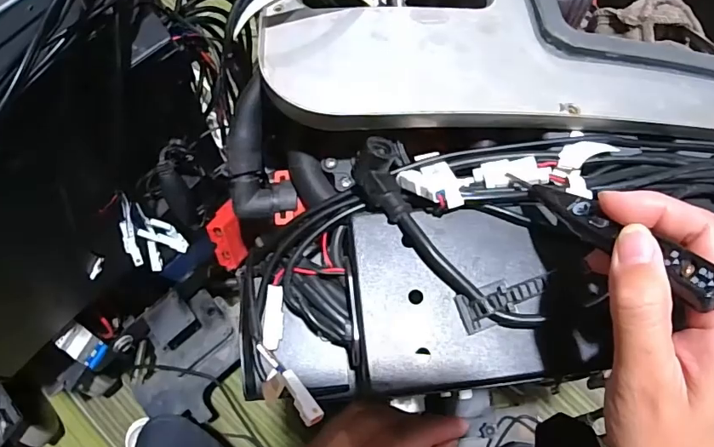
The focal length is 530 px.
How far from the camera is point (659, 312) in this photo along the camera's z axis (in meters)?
0.142

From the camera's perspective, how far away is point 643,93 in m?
0.266

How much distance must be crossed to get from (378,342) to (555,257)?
9.0cm

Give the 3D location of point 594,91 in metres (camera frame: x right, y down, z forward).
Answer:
(0.128, -0.077, 0.263)

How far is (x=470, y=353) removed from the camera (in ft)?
0.688

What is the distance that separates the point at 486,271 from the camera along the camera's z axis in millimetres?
221

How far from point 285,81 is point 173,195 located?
19.0 cm

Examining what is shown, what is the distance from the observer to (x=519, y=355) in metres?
0.211

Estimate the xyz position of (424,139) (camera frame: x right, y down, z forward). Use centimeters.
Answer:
(3.5, -4.6, 28.0)

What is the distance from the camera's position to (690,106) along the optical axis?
0.267 meters

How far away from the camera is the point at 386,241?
0.733ft

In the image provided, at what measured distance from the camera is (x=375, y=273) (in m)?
0.219

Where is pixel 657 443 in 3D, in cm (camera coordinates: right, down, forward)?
(9.9, 7.2, 14.2)

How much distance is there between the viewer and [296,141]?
278 mm
